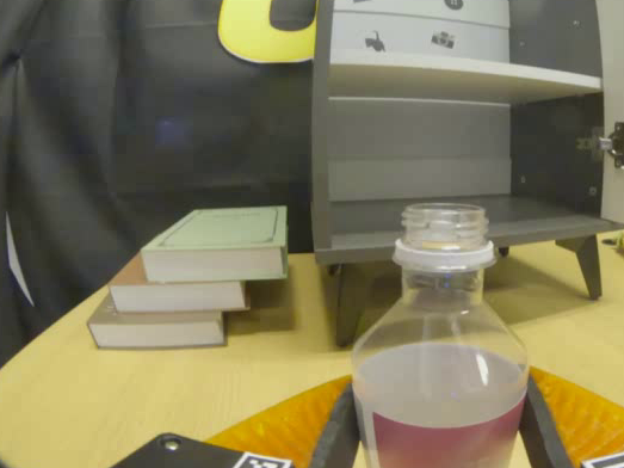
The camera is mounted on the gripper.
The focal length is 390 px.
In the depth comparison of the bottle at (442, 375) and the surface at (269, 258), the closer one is the bottle at (442, 375).
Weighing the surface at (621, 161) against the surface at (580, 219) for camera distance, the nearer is the surface at (621, 161).
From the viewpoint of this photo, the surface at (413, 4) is 562 mm away.
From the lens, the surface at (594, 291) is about 429 mm away.
